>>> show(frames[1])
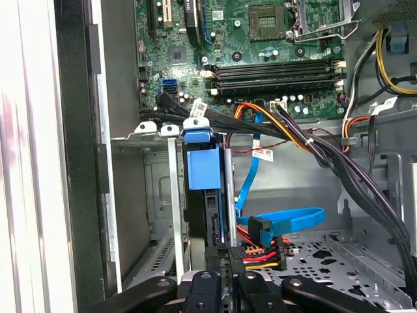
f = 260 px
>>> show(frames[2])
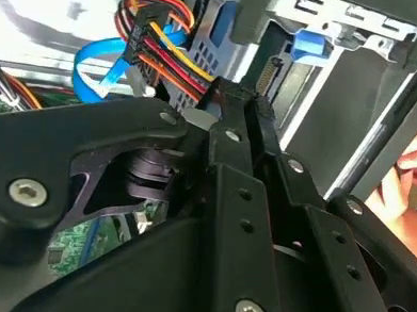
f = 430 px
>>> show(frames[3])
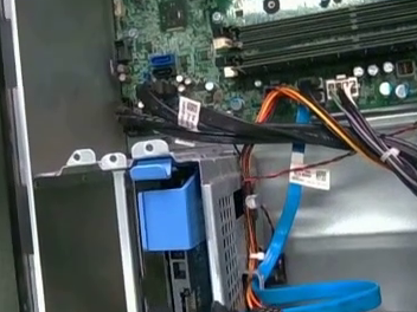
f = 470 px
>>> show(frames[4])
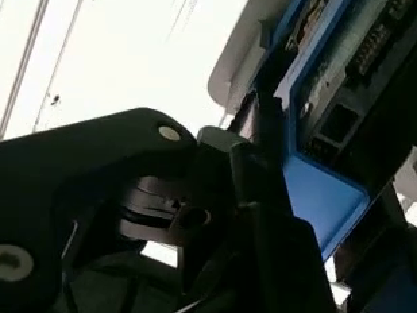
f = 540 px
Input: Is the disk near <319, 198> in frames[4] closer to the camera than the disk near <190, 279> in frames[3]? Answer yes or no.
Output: Yes.
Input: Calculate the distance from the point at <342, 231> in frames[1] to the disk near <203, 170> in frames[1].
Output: 9.7 inches.
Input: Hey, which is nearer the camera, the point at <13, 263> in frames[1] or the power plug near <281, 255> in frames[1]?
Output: The power plug near <281, 255> in frames[1].
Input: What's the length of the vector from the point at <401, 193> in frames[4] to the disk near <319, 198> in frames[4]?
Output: 7.5 inches.
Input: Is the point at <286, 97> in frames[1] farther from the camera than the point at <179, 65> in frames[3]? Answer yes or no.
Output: No.
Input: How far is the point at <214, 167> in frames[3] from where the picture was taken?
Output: 9.1 inches.
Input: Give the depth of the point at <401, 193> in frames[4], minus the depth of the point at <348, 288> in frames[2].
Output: 8.3 inches.
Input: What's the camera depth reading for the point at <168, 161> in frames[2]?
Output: 4.4 inches.
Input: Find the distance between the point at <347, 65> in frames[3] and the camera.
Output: 12.3 inches.
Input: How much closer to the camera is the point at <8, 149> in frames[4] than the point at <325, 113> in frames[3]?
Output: 7.2 inches.
